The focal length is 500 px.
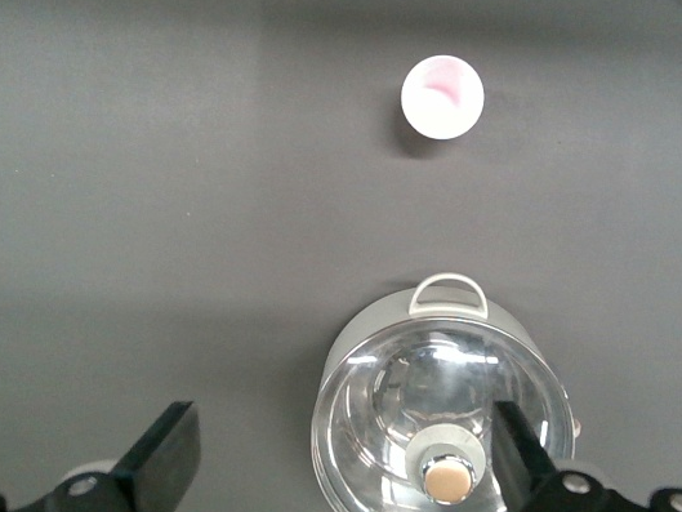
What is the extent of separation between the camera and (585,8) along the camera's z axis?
1.676 ft

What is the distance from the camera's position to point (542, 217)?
0.55 m

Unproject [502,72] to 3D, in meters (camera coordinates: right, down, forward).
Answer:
(0.176, -0.200, 0.528)

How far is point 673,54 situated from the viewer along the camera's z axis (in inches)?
20.06

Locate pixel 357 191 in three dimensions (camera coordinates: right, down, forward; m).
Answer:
(0.019, -0.073, 0.561)

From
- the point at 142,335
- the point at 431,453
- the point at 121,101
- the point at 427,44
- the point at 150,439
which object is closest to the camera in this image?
the point at 150,439

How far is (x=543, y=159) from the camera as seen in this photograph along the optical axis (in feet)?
1.76

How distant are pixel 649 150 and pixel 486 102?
0.19 m

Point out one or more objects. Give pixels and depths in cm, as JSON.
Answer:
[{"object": "grey lidded pot", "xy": [449, 435], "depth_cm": 41.1}, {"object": "pink cup", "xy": [442, 97], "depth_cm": 51.9}]

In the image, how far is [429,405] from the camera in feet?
1.88

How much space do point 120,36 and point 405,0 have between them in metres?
0.32

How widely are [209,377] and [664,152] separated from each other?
581 mm

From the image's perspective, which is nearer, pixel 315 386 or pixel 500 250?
pixel 500 250

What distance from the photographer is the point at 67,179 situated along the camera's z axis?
58.7 cm

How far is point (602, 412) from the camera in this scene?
0.57 metres

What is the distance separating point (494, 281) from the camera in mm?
562

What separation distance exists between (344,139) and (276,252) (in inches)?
5.87

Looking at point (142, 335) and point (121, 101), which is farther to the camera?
point (142, 335)
